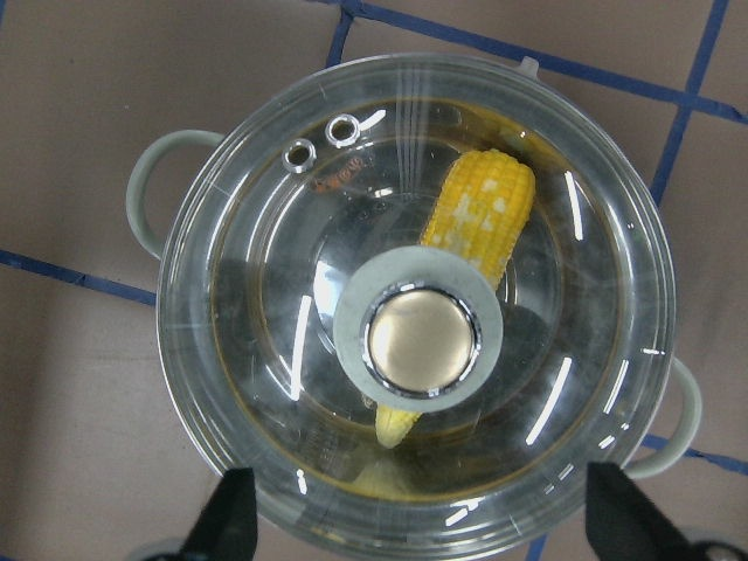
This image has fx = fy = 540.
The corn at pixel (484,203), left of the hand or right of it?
Right for the corn at pixel (484,203).
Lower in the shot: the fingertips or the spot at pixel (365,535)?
The spot at pixel (365,535) is lower in the shot.
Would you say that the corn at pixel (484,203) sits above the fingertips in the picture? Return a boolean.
True.
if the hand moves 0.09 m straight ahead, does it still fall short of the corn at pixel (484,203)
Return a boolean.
true
